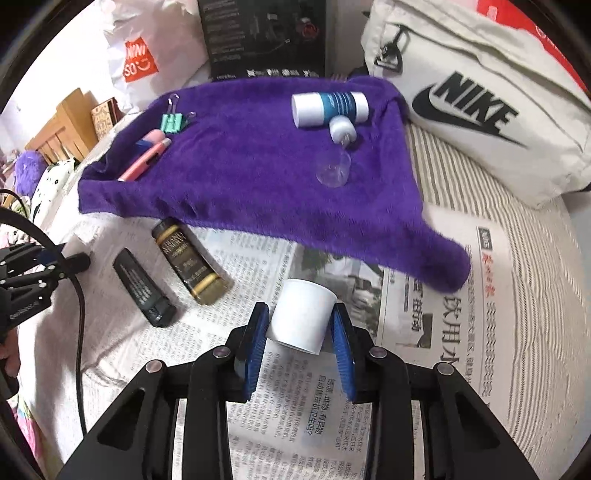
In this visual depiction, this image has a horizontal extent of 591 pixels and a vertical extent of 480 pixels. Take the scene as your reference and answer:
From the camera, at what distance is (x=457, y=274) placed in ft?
0.388

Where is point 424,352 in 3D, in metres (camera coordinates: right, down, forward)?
(0.074, 0.061, 0.112)

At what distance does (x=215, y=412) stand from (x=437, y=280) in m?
0.138

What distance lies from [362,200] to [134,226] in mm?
201

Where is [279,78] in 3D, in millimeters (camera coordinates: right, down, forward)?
(-26, -218, 226)

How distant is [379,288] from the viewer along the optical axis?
0.135 meters

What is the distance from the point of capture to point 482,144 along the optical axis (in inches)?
6.64

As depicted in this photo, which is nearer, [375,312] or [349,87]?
[375,312]

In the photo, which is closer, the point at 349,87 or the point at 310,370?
the point at 310,370

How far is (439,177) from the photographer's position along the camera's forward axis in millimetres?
185

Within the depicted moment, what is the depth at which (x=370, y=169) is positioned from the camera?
0.586ft

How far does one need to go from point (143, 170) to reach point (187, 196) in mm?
126

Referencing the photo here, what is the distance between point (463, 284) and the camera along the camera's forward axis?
123mm

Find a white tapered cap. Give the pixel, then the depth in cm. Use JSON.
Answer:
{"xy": [300, 319], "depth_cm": 9.8}

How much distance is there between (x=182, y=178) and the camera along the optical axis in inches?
7.34

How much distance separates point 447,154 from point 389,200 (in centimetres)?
15.7

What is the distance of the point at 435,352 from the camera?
0.111m

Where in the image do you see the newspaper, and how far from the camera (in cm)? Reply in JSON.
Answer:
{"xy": [295, 387], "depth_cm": 10.8}

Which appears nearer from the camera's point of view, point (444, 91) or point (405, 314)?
point (405, 314)
